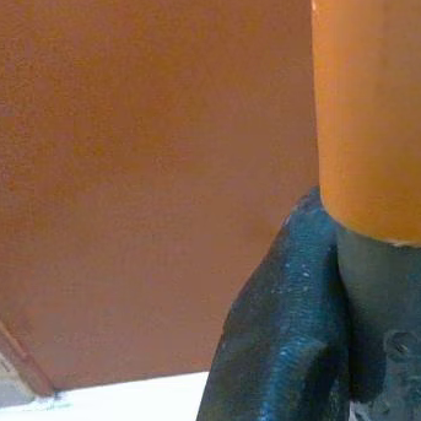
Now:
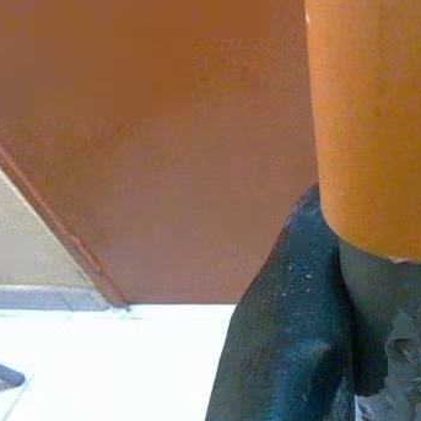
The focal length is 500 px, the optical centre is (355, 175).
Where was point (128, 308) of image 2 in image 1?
[56, 396]
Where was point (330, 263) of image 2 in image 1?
on the gripper
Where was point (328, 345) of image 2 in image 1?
on the gripper
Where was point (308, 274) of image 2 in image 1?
on the gripper
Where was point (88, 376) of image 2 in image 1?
out of view
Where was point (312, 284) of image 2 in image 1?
on the gripper
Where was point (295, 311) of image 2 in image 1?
on the gripper
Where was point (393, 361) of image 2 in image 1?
on the gripper
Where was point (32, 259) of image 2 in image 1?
out of view
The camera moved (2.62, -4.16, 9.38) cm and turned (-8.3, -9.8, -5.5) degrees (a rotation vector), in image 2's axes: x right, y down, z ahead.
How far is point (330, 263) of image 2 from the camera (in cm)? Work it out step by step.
In image 1: it moves with the camera, so can't triangulate
Depth ≈ 6.7 cm
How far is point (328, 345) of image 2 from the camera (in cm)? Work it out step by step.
In image 1: it moves with the camera, so can't triangulate
Depth ≈ 5.9 cm
